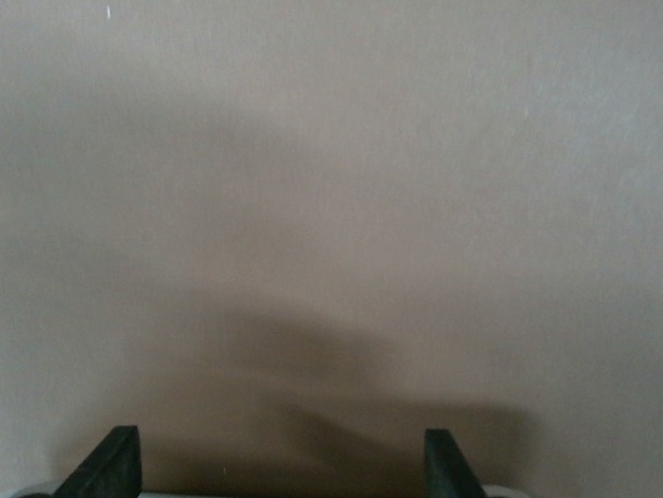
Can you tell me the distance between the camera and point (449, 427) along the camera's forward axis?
21.3 cm

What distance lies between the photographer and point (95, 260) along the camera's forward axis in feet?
0.657

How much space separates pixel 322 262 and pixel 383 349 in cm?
4.6

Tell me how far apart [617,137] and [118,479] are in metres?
0.203

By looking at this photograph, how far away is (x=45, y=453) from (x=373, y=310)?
174 mm

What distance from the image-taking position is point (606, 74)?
0.179 meters

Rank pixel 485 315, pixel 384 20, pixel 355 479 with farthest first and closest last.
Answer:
pixel 355 479, pixel 485 315, pixel 384 20

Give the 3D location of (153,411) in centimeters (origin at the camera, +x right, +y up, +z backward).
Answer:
(-8.2, -7.5, -21.6)

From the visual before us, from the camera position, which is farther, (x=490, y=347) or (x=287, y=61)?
(x=490, y=347)

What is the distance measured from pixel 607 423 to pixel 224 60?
0.714 feet

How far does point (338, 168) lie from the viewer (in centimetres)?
18.9

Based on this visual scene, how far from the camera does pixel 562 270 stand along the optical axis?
195mm

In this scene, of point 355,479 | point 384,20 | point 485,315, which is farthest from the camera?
point 355,479

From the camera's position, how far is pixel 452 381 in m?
0.208

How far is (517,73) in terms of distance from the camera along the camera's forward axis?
179 mm

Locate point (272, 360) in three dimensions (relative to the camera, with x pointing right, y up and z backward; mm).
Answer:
(-26, -49, -208)

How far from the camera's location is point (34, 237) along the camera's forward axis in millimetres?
199

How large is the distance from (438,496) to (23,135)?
199 mm

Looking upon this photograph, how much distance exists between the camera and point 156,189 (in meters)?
0.193

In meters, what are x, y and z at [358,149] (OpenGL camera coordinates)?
(0.010, 0.038, -0.187)

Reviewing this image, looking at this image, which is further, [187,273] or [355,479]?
[355,479]

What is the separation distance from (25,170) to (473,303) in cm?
19.0

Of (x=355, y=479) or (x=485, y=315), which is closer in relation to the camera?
(x=485, y=315)
